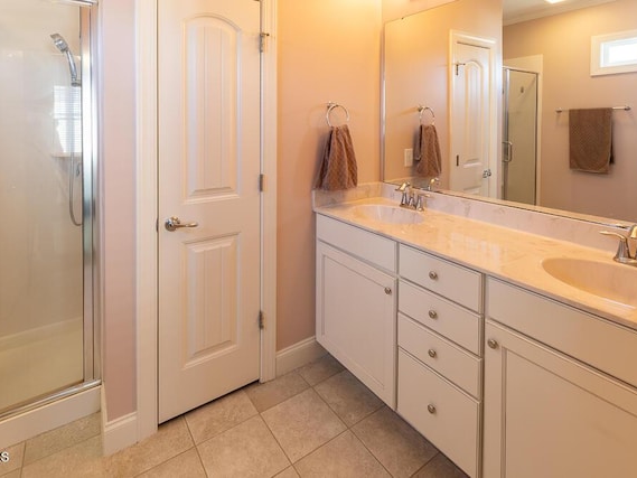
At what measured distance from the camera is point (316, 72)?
2.08m

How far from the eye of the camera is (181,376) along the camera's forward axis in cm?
182

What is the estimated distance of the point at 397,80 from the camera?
7.46 feet

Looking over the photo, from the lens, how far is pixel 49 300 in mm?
2262

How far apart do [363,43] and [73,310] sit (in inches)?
87.6

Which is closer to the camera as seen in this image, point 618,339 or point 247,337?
point 618,339

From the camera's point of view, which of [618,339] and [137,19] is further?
[137,19]

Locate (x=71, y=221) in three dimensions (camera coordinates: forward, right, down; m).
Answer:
(2.20, -1.36, -0.10)

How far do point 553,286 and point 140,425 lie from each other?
170cm

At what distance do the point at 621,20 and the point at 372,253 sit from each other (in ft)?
4.01

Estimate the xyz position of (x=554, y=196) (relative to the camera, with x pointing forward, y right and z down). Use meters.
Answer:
(1.56, 0.95, -0.17)

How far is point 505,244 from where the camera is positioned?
1.48 metres

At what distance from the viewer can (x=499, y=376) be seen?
1194 millimetres

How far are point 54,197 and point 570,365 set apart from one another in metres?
2.48

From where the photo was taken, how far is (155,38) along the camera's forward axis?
155 cm

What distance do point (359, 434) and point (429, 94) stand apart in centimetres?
176

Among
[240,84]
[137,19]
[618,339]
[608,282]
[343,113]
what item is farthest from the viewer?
[343,113]

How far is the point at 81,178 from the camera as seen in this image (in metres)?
2.11

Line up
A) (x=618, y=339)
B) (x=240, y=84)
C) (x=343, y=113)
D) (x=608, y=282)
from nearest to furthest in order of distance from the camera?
(x=618, y=339) < (x=608, y=282) < (x=240, y=84) < (x=343, y=113)

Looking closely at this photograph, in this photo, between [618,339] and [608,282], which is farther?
[608,282]

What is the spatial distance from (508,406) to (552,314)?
345 millimetres

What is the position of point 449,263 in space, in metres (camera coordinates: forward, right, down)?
(1.34, 0.45, 0.08)

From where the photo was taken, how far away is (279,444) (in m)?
1.69
